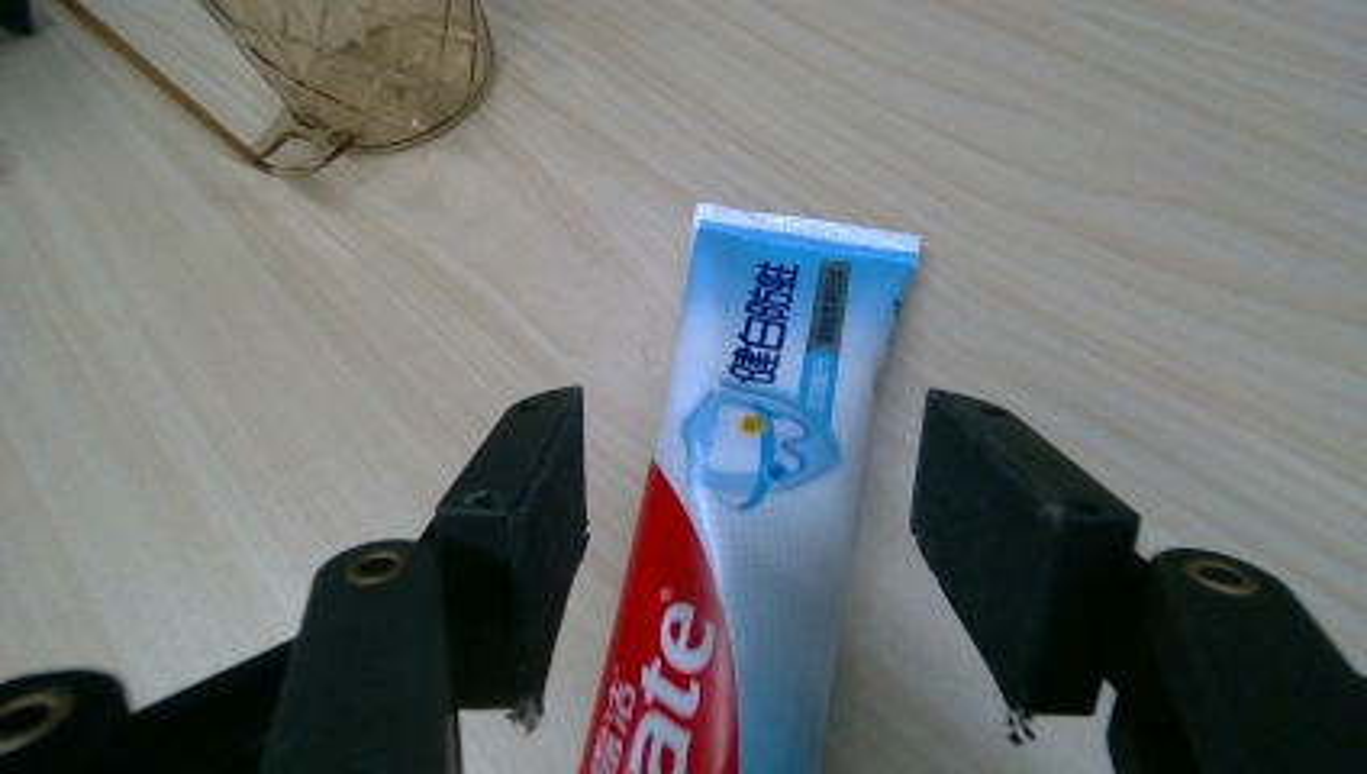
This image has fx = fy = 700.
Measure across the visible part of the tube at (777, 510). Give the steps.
Physical size: about 4.3 cm
Edge pixels: (645, 484), (854, 525)
Size in pixels = sqrt((854 - 645)^2 + (525 - 484)^2) = 213 px
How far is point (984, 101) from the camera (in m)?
0.21
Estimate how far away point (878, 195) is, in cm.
20.0
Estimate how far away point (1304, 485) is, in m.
0.15
